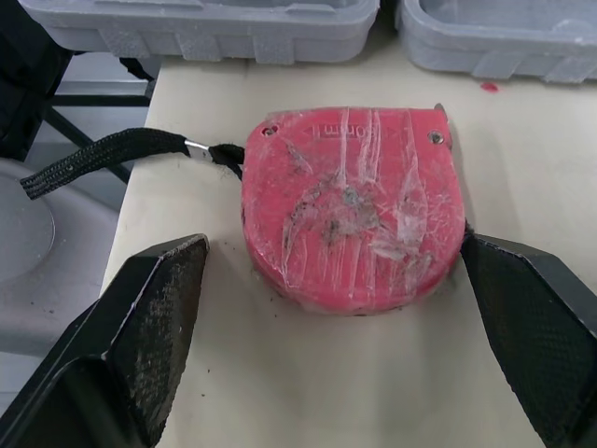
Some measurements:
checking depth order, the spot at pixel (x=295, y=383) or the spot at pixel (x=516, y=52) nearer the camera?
The spot at pixel (x=295, y=383)

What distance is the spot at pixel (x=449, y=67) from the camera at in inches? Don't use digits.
Five inches

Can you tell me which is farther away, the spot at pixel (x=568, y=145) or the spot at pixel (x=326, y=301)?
The spot at pixel (x=568, y=145)

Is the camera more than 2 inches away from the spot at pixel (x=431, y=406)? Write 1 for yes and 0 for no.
1

